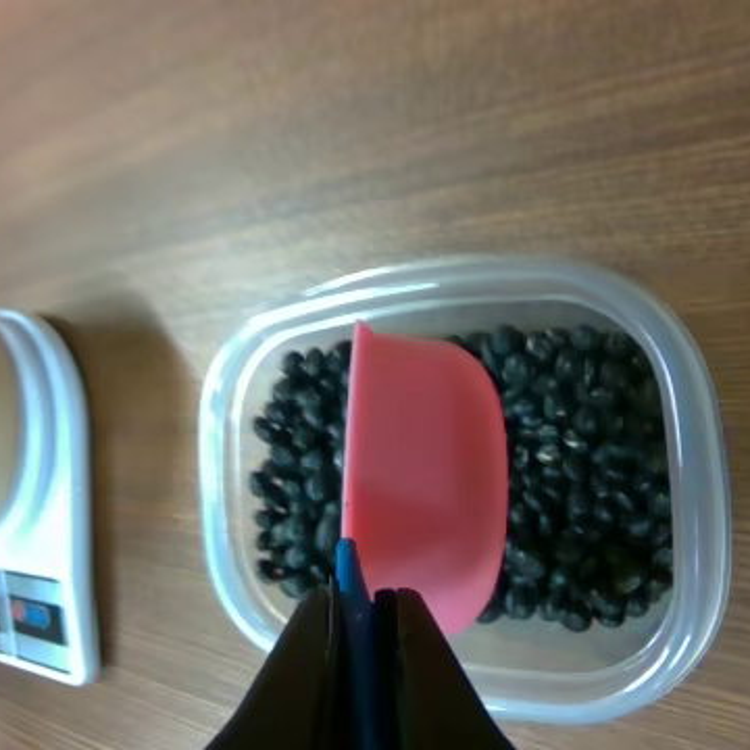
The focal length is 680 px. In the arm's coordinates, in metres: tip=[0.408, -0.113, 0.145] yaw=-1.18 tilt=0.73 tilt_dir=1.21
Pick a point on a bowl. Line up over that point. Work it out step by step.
Bowl: pixel (555, 676)
Where the gripper would land: (598, 511)
Gap right in the picture: about -0.003 m
Gap up in the picture: about -0.038 m
Picture right, in the arm's axes = (cos(yaw), sin(yaw)) = (cos(-1.18), sin(-1.18)) = (0.381, -0.925)
Picture up, in the arm's axes = (-sin(yaw), cos(yaw)) = (0.925, 0.381)
Move = gap right * picture right + gap up * picture up = -0.003 * (0.381, -0.925) + (-0.038) * (0.925, 0.381) = (-0.036, -0.012) m
New position = tip + move = (0.408, -0.113) + (-0.036, -0.012) = (0.372, -0.125) m
Length of the move = sqrt((-0.036)^2 + (-0.012)^2) = 0.038 m
Lined up before the move (within 0.02 m)? 0.038 >= 0.02, so no
